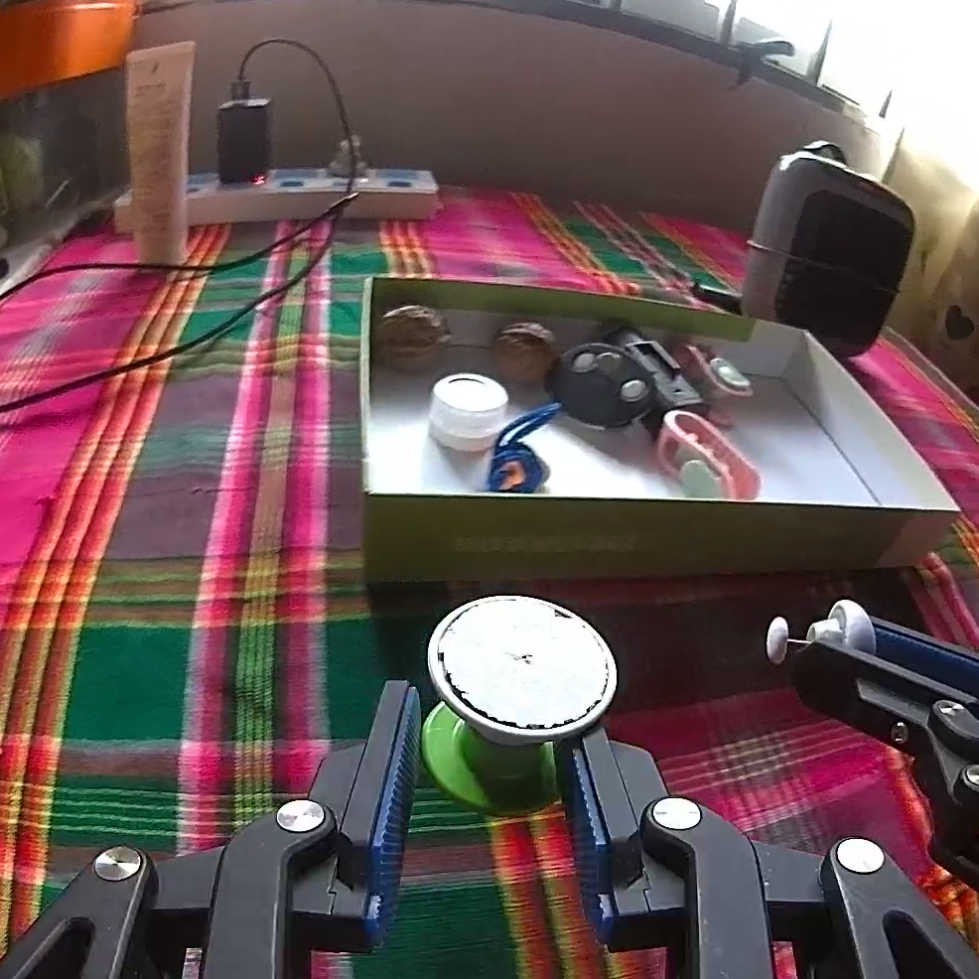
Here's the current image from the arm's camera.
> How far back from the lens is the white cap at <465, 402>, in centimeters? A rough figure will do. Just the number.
22
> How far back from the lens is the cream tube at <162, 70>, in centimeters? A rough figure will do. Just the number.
23
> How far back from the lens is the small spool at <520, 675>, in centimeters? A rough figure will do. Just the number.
10
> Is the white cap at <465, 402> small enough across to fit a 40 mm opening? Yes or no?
yes
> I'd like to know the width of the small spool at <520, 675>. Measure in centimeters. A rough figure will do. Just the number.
3
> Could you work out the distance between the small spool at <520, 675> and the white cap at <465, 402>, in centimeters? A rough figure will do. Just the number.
14
